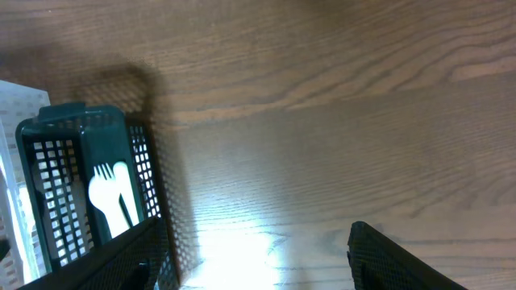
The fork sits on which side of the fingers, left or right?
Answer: left
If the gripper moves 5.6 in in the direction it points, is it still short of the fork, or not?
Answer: yes
